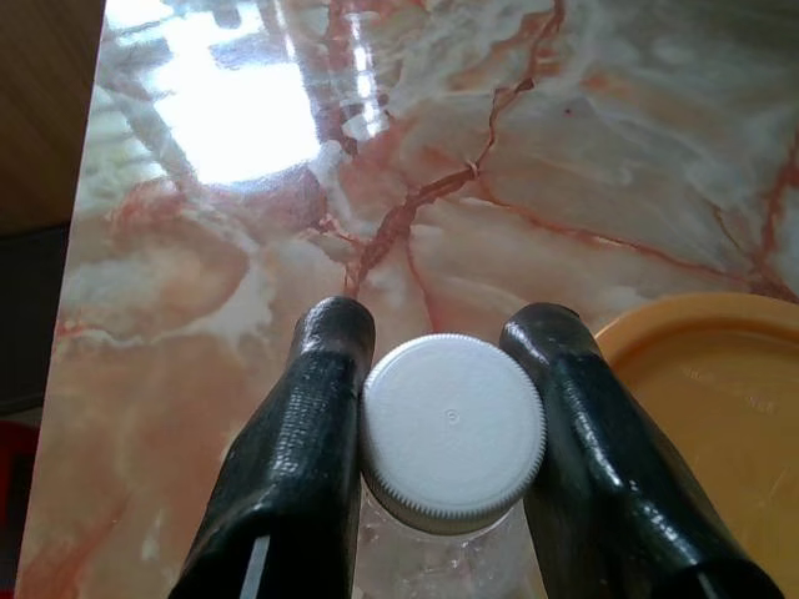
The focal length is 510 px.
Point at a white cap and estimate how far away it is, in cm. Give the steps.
Location: (452, 431)
Edges: (453, 335), (453, 535)
Apparent size = 535 − 335 = 200 px
Actual size ≈ 3.1 cm
Distance = focal length × actual size ÷ apparent size = 510 × 3.1 ÷ 200 = 7.9 cm
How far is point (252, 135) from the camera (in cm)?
29.4
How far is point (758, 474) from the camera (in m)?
0.143
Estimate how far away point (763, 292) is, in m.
0.225
